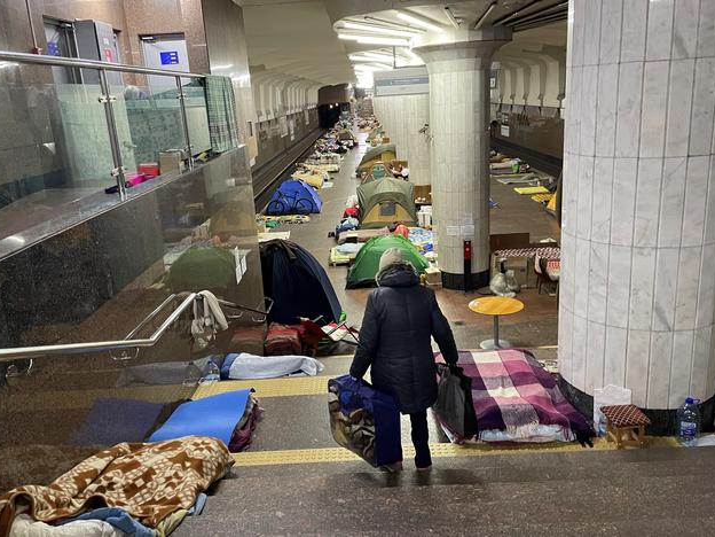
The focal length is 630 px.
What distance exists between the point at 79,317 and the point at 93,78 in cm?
189

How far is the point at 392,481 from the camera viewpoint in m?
4.12

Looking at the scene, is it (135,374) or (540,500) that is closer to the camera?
(540,500)

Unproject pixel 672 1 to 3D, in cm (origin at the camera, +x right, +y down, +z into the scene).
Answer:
(201, -170, 405)

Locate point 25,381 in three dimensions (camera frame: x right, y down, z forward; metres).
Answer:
(-1.74, 0.59, 3.31)

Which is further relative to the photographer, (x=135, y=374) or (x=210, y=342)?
(x=210, y=342)

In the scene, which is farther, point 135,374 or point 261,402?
point 261,402

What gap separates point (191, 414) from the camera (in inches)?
215

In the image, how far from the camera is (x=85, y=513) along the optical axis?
128 inches

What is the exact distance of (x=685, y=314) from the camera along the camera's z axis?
15.1 ft

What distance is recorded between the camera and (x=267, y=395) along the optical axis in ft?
21.0

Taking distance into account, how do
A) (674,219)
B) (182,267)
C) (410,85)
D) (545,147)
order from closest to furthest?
1. (674,219)
2. (182,267)
3. (410,85)
4. (545,147)

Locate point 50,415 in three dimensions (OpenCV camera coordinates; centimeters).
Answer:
(-174, 83, 357)

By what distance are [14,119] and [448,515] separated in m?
3.67

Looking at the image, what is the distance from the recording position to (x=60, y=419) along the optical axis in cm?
369

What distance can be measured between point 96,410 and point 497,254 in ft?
29.8

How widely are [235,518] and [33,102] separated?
10.2 ft

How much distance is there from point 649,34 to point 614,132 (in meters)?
0.65

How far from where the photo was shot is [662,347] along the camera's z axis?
4.69 metres

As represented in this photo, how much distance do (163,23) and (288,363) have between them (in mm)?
6847

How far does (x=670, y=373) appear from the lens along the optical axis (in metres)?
4.74

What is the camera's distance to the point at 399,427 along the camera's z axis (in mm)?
4127

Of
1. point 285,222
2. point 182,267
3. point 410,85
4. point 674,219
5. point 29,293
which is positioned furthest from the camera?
point 285,222
